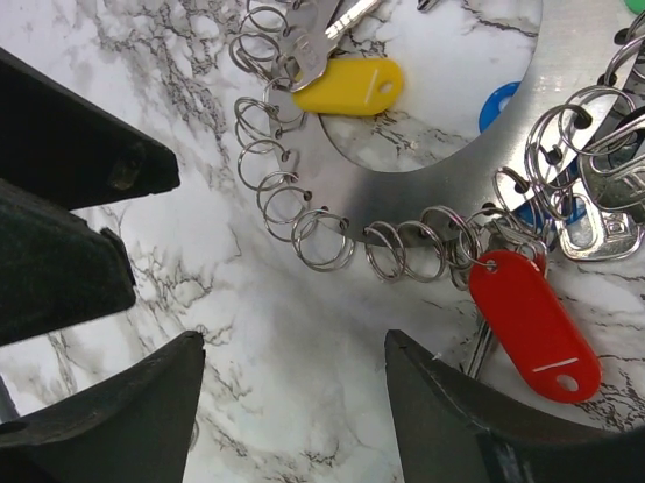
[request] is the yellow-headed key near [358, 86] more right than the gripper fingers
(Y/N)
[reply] Y.
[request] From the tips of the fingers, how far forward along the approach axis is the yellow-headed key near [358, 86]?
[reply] 9 cm.
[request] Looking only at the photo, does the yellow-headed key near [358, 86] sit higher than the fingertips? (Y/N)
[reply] Y.
